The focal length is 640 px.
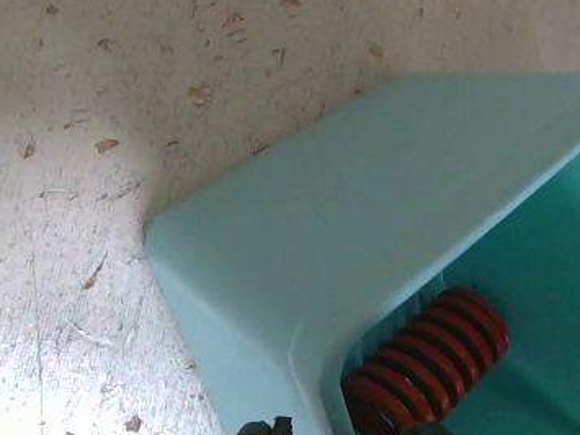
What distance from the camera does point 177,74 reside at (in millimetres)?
140

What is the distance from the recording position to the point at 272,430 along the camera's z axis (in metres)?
0.084

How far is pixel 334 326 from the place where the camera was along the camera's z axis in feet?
0.324

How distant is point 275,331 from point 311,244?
0.022 meters

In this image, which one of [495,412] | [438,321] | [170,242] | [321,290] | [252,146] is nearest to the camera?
[321,290]

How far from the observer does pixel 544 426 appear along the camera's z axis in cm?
20.2

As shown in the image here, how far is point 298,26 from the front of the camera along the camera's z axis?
157 millimetres

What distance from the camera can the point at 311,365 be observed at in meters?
0.095

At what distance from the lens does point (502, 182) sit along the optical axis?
0.380 feet

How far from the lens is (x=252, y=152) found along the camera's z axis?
0.159 m

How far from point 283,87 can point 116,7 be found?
0.045 metres

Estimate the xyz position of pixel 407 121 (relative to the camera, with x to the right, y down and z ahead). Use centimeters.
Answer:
(2.8, -2.3, 15.3)

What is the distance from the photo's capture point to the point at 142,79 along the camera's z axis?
13.6 cm

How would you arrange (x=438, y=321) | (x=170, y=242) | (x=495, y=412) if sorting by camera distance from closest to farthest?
1. (x=170, y=242)
2. (x=438, y=321)
3. (x=495, y=412)

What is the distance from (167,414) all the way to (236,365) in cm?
4.8

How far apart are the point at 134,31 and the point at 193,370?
84 mm

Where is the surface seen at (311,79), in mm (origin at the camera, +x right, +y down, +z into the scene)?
(6, -35, 164)

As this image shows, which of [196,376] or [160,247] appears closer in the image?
[160,247]

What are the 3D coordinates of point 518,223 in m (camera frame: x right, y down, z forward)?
(0.069, 0.002, 0.187)

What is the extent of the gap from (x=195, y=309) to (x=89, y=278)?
25 millimetres

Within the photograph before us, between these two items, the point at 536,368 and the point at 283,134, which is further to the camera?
the point at 536,368

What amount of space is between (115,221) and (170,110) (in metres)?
0.027

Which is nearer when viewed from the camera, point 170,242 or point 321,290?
point 321,290
